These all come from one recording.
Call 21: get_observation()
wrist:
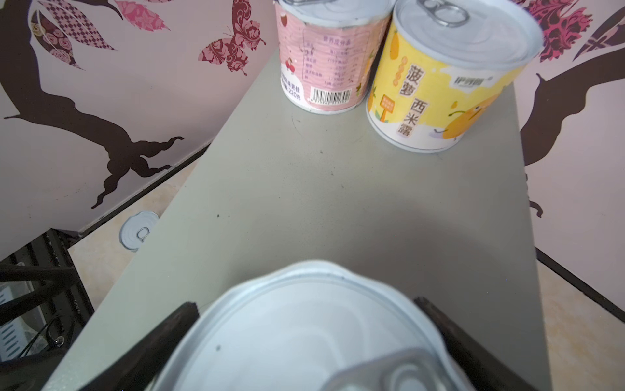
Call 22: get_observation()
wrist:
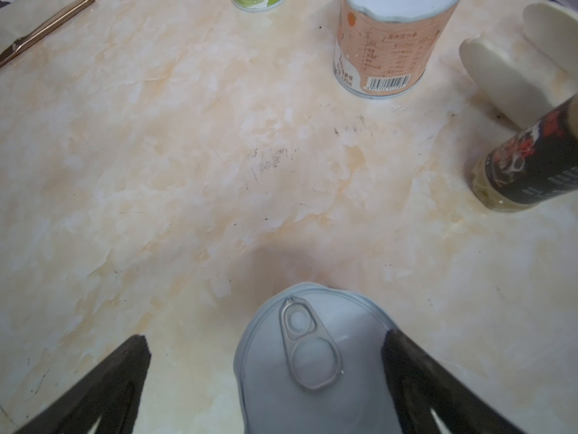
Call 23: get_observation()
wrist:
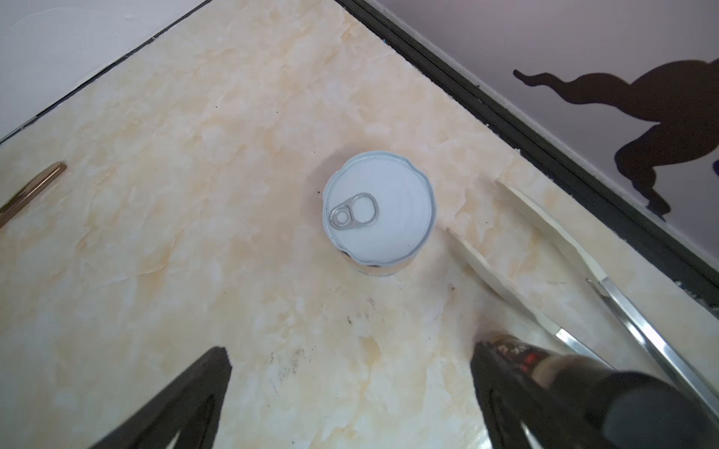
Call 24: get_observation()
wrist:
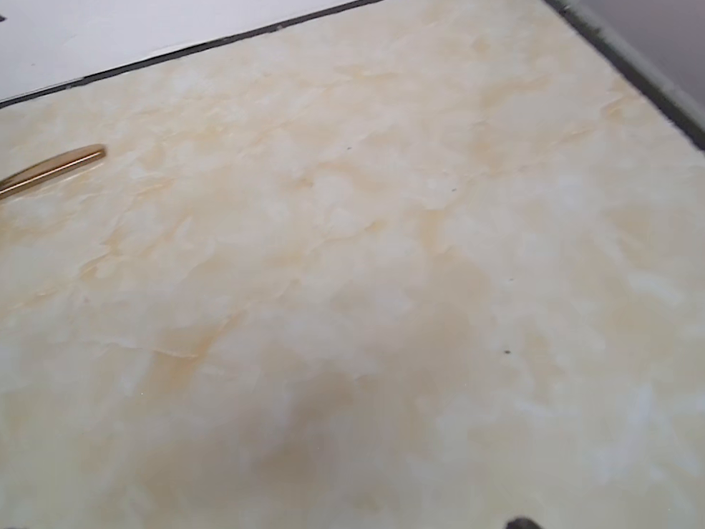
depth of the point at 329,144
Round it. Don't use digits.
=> Thirty-four centimetres.
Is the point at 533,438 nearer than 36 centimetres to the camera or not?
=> Yes.
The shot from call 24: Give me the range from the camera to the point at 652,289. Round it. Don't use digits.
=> Twenty-eight centimetres.
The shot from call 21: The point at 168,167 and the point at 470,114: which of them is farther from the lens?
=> The point at 168,167.
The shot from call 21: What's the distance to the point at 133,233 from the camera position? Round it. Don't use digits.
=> Forty-two centimetres.
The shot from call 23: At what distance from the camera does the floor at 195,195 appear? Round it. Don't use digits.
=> Twenty-five centimetres.
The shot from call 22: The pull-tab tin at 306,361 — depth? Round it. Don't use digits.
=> Ten centimetres.
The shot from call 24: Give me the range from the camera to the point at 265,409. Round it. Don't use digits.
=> Twenty-four centimetres.
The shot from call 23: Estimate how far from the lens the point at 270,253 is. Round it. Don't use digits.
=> Twenty-three centimetres.
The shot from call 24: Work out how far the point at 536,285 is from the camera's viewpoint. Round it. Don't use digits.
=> Twenty-eight centimetres.
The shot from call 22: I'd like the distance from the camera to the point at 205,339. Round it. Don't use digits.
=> Sixteen centimetres.
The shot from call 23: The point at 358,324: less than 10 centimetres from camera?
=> No.
